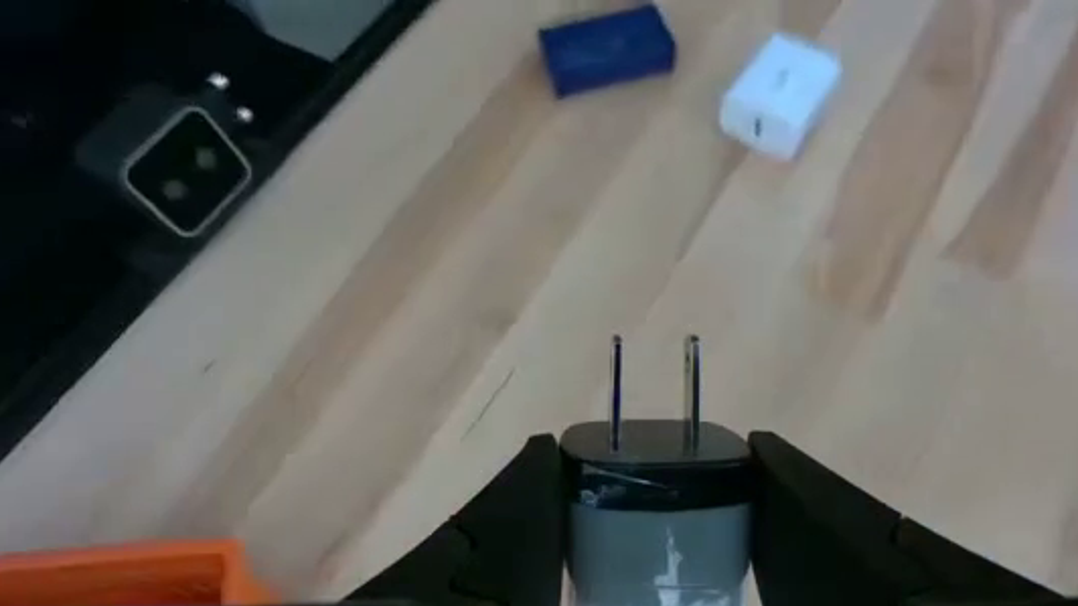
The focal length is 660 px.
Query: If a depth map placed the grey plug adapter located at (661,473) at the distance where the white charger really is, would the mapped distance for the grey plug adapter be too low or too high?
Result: too high
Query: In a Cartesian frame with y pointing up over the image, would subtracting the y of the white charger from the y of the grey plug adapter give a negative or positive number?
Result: negative
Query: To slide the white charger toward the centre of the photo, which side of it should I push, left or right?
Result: right
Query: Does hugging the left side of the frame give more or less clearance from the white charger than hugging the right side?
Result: more
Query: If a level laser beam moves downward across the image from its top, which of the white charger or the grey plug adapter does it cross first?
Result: the white charger
